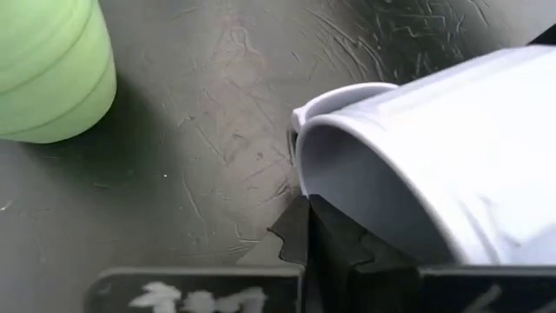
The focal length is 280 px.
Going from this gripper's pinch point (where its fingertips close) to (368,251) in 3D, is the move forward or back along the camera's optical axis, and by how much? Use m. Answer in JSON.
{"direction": "back", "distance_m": 0.047}

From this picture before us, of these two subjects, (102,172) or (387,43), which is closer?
(102,172)

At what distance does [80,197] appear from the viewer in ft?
0.43

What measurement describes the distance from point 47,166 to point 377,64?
194 millimetres

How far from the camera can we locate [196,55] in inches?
6.65

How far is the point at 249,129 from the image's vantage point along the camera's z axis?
15.5cm

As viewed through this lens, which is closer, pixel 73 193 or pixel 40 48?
pixel 40 48

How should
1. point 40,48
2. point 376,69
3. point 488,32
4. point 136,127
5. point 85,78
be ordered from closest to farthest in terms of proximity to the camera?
point 40,48, point 85,78, point 136,127, point 376,69, point 488,32

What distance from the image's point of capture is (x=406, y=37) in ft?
0.63

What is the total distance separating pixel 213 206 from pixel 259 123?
5.1cm

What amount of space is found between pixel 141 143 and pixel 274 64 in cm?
8.9

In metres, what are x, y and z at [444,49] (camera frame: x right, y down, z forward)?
(0.115, -0.074, 0.193)

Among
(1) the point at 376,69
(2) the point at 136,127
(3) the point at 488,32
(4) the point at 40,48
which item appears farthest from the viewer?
(3) the point at 488,32

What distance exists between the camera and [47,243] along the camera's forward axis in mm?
123

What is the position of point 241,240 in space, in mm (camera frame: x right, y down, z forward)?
(-18, 40, 133)

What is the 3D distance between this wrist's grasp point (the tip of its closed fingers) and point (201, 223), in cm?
5.5

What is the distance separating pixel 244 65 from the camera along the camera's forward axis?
0.558ft

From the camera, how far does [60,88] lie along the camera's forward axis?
108 mm

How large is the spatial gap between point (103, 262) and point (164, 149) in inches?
2.27

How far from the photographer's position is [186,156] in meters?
0.14

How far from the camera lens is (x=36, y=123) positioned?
0.374 feet

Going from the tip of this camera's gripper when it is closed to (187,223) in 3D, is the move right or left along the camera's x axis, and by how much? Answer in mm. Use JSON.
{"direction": "left", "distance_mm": 54}

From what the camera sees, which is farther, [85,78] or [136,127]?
[136,127]

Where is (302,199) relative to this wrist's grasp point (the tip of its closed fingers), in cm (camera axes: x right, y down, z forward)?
(-0.2, -0.3, -1.0)

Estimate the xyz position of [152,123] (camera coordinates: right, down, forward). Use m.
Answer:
(-0.068, -0.018, 0.150)

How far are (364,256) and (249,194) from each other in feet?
0.29

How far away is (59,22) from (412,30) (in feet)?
0.66
